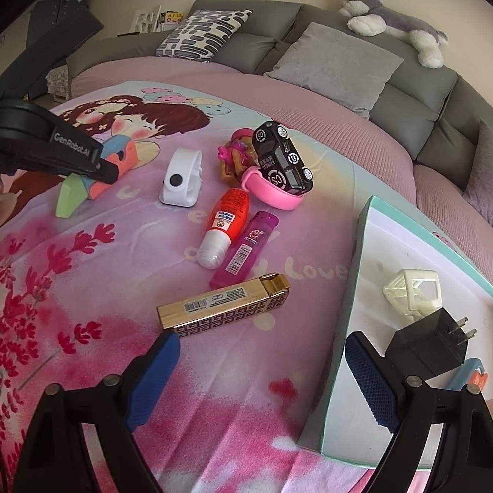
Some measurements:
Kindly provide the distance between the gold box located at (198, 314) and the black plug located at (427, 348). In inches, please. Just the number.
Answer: 5.6
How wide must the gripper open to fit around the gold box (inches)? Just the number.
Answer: 0.8
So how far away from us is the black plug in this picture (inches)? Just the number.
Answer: 4.5
